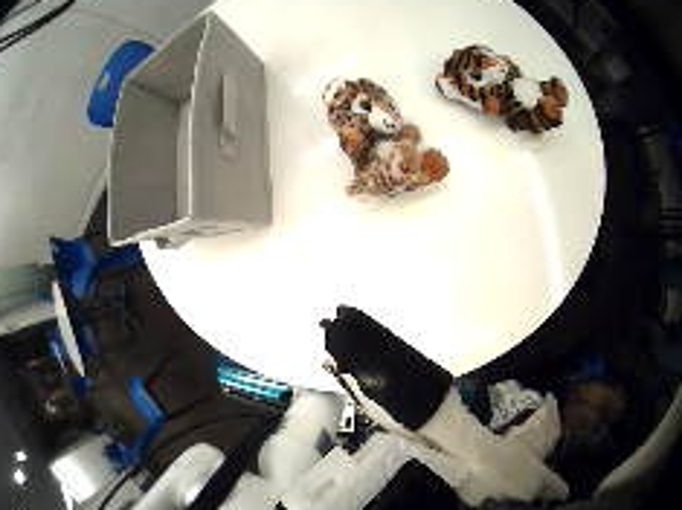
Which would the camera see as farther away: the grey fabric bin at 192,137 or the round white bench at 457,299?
Ranking the grey fabric bin at 192,137 and the round white bench at 457,299 by depth, the farther comes out as the round white bench.

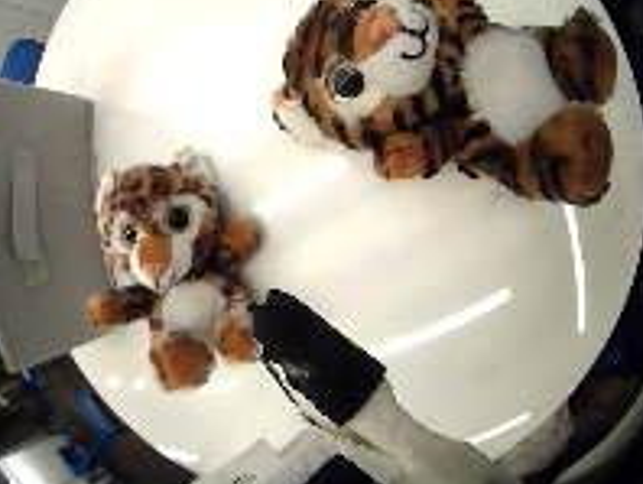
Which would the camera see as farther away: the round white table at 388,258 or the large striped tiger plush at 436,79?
Ranking the round white table at 388,258 and the large striped tiger plush at 436,79 by depth, the farther comes out as the round white table.

